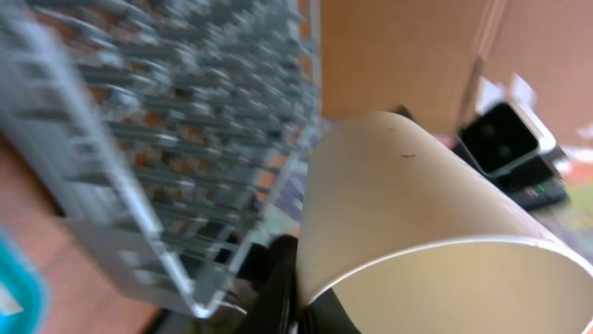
The distance between the lens and the point at (71, 250) is 27.9 cm.
Looking through the camera, the point at (388, 104) is about 82.4 cm away.
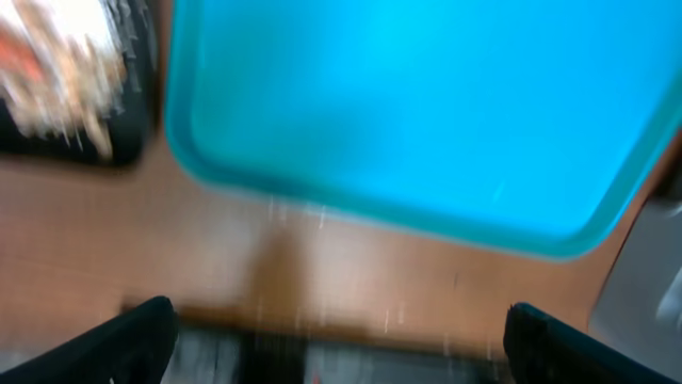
The distance between the lens and the point at (329, 180) is 30.0 cm.
Looking through the camera, the point at (601, 285) is about 37.7 cm away.
